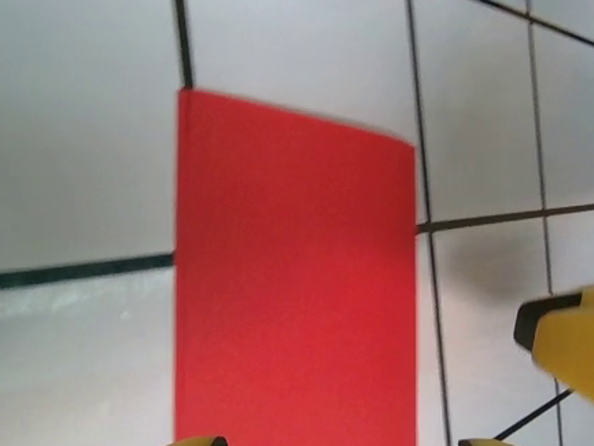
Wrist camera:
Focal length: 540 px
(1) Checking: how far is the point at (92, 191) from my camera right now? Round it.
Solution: ~0.13 metres.
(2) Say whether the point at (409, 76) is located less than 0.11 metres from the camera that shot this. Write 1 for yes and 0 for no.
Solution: 0
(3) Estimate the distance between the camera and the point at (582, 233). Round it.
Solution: ~0.31 metres.
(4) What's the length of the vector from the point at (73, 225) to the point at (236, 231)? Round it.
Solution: ~0.04 metres.
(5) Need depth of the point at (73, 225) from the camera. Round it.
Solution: ~0.13 metres.
